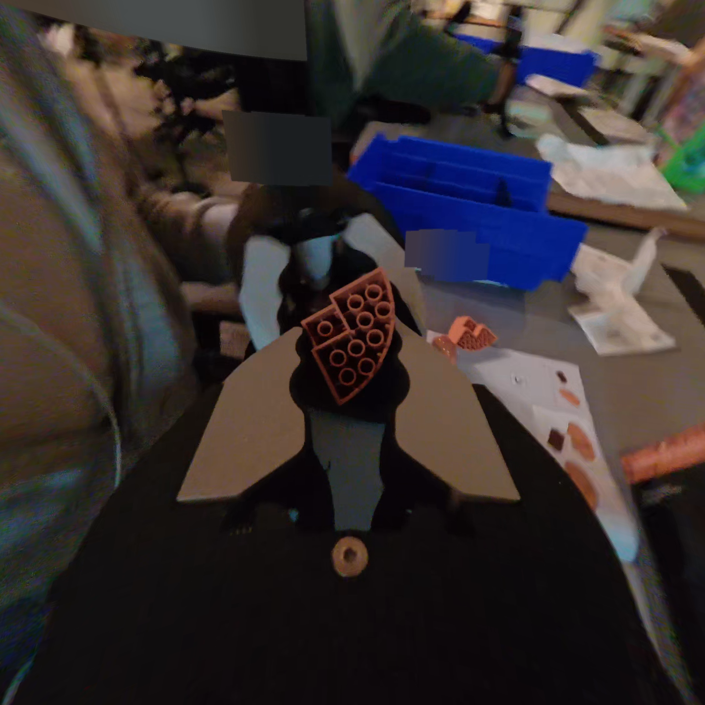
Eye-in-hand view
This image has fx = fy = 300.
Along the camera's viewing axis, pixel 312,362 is 296 millimetres out.
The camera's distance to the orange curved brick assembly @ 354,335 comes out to 116 millimetres.
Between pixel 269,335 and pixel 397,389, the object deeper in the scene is pixel 269,335.
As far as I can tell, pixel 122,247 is 218 millimetres from the camera.
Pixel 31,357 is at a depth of 162 millimetres.
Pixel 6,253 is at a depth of 158 millimetres.
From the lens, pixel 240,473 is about 66 millimetres away.
